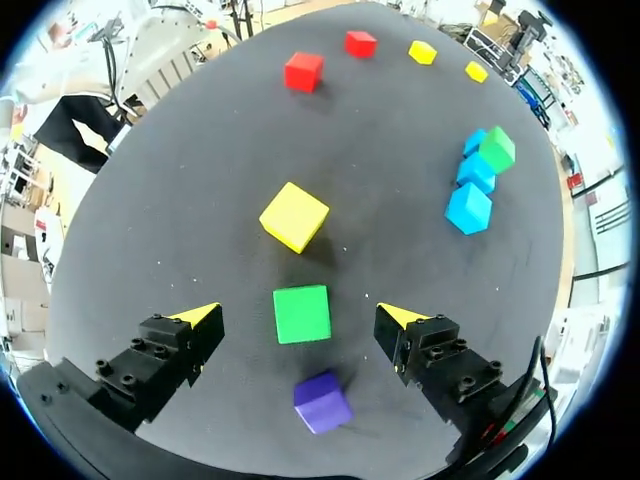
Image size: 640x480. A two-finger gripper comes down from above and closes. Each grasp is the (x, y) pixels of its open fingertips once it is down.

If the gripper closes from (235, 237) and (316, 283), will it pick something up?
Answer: No

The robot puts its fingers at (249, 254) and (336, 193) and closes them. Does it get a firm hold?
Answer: Yes

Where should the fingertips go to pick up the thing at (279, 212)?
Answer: [[265, 202], [326, 246]]

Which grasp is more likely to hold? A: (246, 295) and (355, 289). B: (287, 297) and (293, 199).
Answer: A

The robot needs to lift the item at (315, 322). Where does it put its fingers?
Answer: [[262, 313], [341, 303]]

